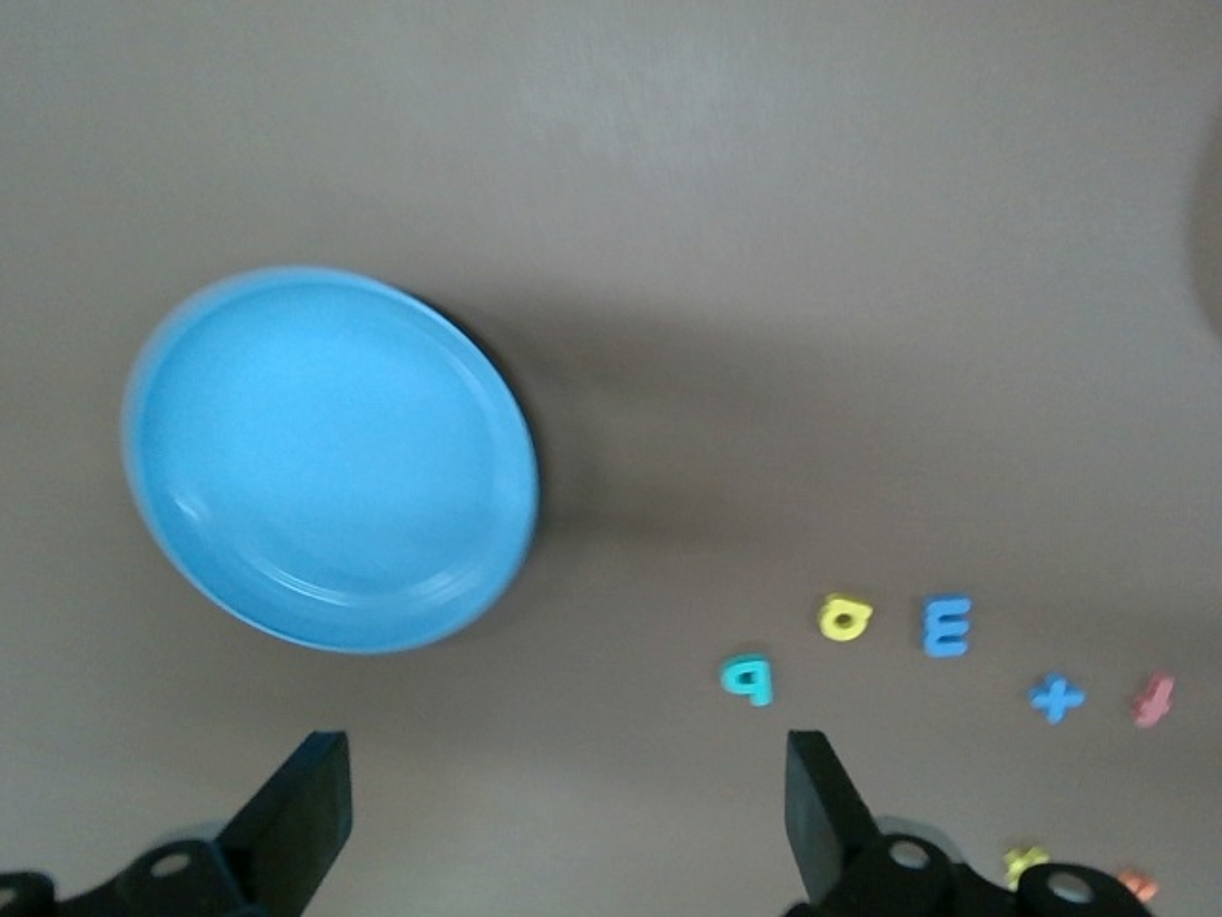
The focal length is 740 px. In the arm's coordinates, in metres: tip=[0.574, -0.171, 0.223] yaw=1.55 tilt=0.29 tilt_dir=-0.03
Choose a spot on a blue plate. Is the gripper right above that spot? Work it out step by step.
Blue plate: pixel (329, 453)
Going straight down, the gripper lands at: (596, 423)
Error right in the image ≈ -0.137 m
Error up in the image ≈ -0.012 m
Image right, in the arm's axes = (cos(yaw), sin(yaw)) = (cos(1.55), sin(1.55)) = (0.021, 1.000)
Image up, in the arm's axes = (-sin(yaw), cos(yaw)) = (-1.000, 0.021)
Move = error right · image right + error up · image up = -0.137 · (0.021, 1.000) + (-0.012) · (-1.000, 0.021) = (0.009, -0.137) m
New position = tip + move = (0.574, -0.171) + (0.009, -0.137) = (0.583, -0.308) m
Length of the move = √(0.009² + (-0.137)²) = 0.137 m
Lined up (within 0.02 m)? 0.137 ≥ 0.02, so no
